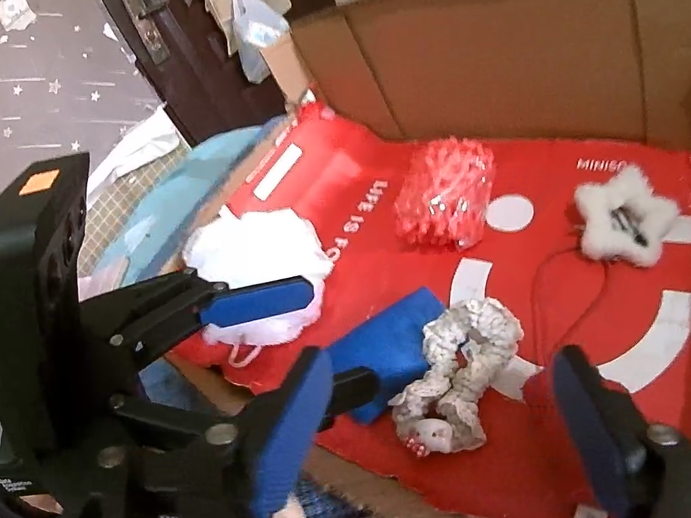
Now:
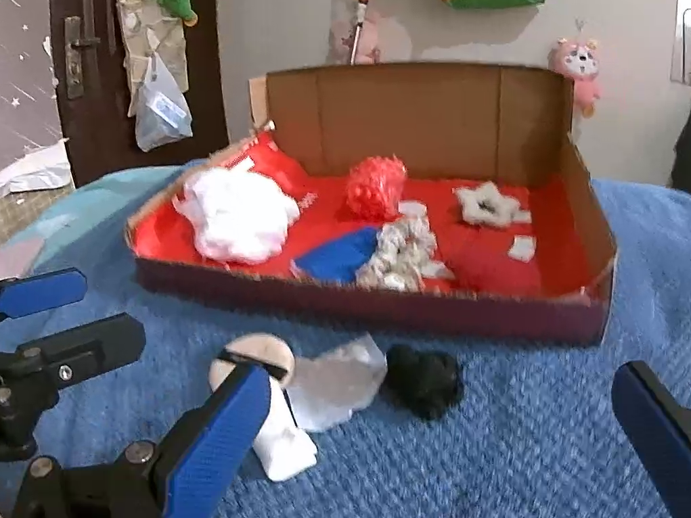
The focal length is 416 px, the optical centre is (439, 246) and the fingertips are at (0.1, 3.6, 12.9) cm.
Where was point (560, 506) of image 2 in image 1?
out of view
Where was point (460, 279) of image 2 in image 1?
[546, 424]
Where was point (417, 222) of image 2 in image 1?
[482, 313]
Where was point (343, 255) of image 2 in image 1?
[381, 354]
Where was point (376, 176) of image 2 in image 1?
[435, 193]
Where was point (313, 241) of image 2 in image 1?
[349, 312]
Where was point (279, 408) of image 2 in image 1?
out of view
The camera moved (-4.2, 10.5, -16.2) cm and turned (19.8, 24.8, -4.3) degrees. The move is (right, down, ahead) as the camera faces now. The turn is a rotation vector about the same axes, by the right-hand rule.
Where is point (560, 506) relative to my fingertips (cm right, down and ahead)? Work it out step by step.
Match in image 1: out of view, so can't triangulate
Depth by eye ~ 15.4 cm
Right of the camera ~ 5.4 cm
Down from the camera ~ 11.7 cm
Offset = (right, down, depth) - fingertips = (5.4, 11.7, 15.4) - (0.1, 3.6, 12.9) = (5.3, 8.1, 2.5) cm
Between the fingers? no
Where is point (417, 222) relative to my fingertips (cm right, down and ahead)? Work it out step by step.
Match in image 1: (482, 313)
Lens distortion: small
With the camera's turn undone = (482, 313) rotated by (-19.8, -24.8, 4.3) degrees = (275, 484)
Shift in y = 484 - 222 = 262 px
Pixels from centre = 484 - 246 = 238 px
Depth = (focal length * move down - pixels from centre * move ahead) / shift = (416 * 10.5 - 238 * (-16.2)) / 262 = (4368 - (-3855.6)) / 262 = 8223.6 / 262 = 31.4 cm
Right of the camera = (x - centre x) * depth / focal length = (417 - 439) * 31.4 / 416 = -1.7 cm
Down from the camera = (y - centre y) * depth / focal length = (222 - 246) * 31.4 / 416 = -1.8 cm
Offset = (right, down, depth) - fingertips = (-1.7, -1.8, 31.4) - (0.1, 3.6, 12.9) = (-1.8, -5.4, 18.5) cm
Between the fingers? no
